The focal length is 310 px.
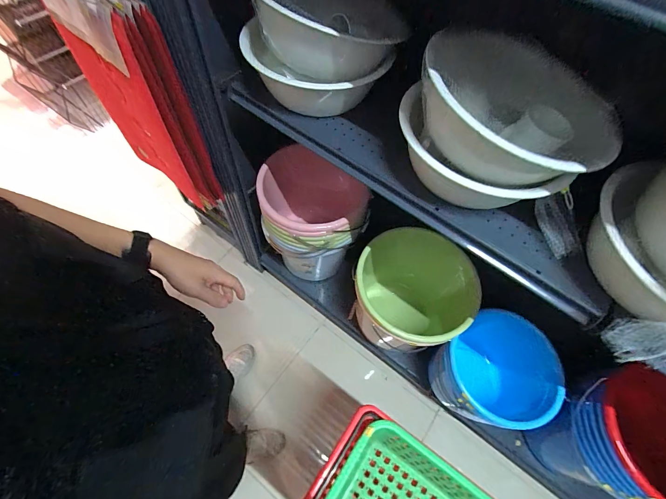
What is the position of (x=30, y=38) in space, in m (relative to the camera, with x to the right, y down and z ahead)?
(-1.429, -0.996, 1.474)

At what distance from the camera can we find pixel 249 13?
56.1cm

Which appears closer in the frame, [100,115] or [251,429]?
[251,429]

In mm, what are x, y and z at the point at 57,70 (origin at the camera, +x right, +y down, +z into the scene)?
(-1359, -884, 1543)

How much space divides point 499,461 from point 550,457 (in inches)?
9.79

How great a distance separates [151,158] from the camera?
1005mm

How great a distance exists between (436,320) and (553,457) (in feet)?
1.813

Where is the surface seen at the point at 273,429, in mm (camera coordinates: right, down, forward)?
(-223, 671, 1166)

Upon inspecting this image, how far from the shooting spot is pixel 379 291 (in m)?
1.253

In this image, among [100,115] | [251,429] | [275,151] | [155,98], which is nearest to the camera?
[155,98]

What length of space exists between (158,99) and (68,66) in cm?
129.2

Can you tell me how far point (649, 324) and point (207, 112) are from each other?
974 millimetres

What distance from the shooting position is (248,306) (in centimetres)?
137.9

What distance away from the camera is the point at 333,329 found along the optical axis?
1380mm

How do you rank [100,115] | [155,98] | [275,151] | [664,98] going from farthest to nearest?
[100,115] > [275,151] > [155,98] > [664,98]

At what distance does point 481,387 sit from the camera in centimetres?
109.8

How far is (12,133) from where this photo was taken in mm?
1695

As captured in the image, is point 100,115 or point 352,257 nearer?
point 352,257

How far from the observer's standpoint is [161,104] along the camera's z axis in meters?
0.745

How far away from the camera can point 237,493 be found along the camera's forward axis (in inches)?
40.89

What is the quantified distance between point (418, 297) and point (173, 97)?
3.255 feet

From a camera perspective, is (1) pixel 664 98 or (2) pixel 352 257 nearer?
(1) pixel 664 98

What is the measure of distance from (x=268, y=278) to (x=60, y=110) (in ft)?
4.933
